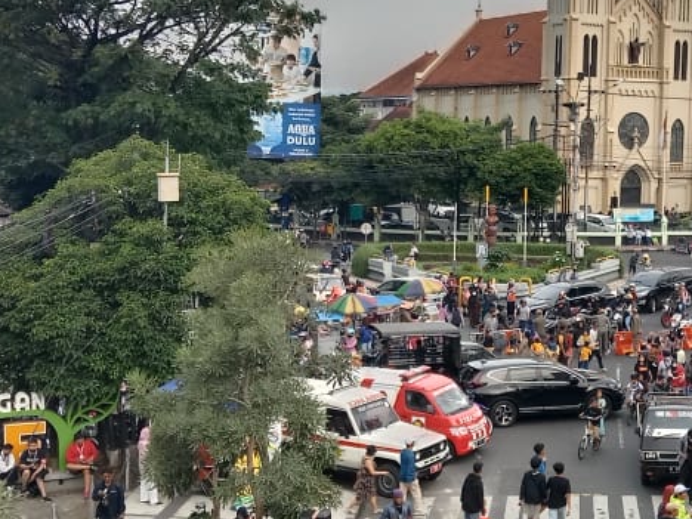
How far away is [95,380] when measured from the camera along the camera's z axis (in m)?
22.9

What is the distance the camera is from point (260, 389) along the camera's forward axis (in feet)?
49.2

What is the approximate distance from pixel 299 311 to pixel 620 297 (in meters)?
22.4

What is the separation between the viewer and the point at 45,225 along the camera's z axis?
24.5 m

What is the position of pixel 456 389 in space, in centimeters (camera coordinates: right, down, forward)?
(226, 267, 2355)

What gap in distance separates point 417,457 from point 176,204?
7.53 metres

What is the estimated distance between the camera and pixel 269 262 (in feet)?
51.7

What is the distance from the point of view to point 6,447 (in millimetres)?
22837

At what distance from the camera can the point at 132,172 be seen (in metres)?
24.9

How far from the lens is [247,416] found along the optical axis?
14974mm

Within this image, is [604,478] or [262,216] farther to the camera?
[262,216]

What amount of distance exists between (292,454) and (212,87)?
1294 inches

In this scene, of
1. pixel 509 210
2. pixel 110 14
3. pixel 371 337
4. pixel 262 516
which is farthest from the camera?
pixel 509 210

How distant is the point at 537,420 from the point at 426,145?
46170 mm

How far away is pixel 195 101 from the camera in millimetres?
45679

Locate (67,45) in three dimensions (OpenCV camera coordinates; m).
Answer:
(-10.54, -8.21, 45.75)

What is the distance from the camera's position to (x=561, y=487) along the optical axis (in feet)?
56.4

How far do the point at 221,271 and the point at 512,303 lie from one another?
23.4 meters

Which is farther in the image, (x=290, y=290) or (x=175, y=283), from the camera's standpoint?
(x=175, y=283)

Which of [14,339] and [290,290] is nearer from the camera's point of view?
[290,290]

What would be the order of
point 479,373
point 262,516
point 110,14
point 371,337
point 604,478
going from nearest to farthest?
point 262,516, point 604,478, point 479,373, point 371,337, point 110,14

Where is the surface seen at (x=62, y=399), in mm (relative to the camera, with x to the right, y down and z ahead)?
(-5419, 2718, 23275)

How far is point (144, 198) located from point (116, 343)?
11.1 feet
